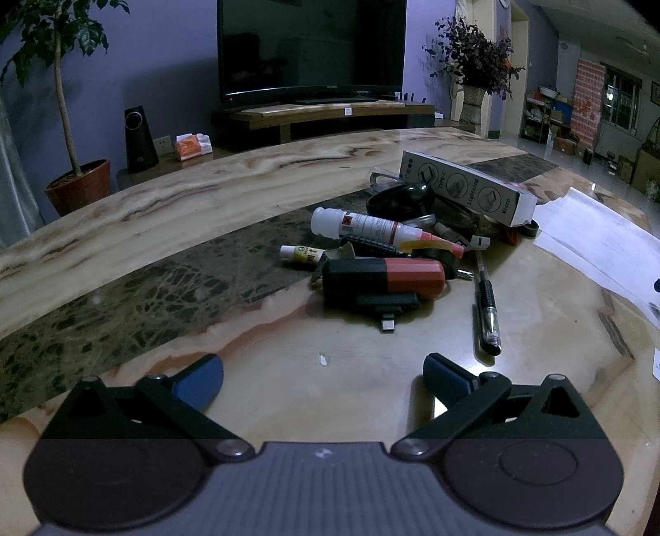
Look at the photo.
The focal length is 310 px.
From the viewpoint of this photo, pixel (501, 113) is 314 cm away.
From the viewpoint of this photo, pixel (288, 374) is 16 cm away.
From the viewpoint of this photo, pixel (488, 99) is 261 cm away.
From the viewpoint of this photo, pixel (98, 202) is 38 cm away.
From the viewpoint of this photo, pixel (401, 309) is 18 cm away.
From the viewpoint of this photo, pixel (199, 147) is 98 cm away.
